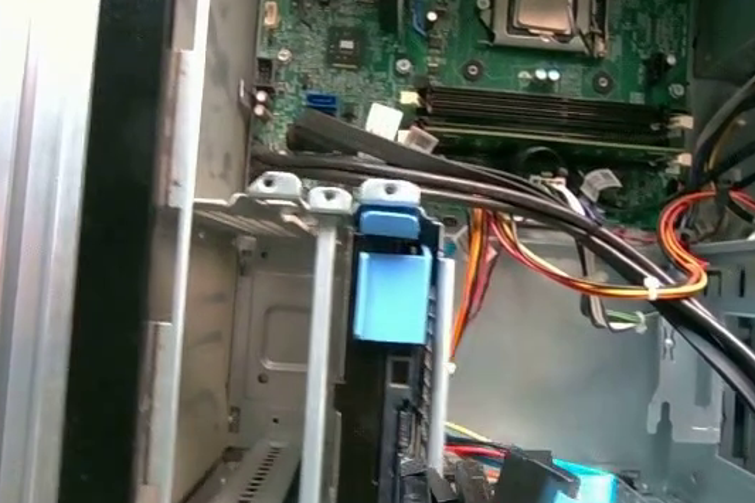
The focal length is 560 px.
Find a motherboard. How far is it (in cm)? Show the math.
Pixel: (520, 38)
Endpoints: (257, 54), (689, 66)
Size in pixels = √((689 − 257)² + (66 − 54)²) = 432 px
Actual size ≈ 24.6 cm
Distance from the camera = focal length × actual size ÷ size in pixels = 560 × 24.6 ÷ 432 = 31.9 cm
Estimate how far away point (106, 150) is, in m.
0.147
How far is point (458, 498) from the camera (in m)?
0.134
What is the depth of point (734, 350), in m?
0.218
